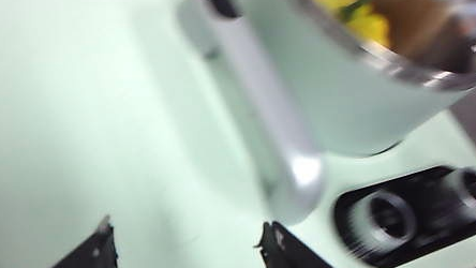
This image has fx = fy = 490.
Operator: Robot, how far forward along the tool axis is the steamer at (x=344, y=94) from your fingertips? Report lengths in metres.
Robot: 0.168 metres.
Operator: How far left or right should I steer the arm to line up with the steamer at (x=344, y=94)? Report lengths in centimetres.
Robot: 8.8 centimetres right.
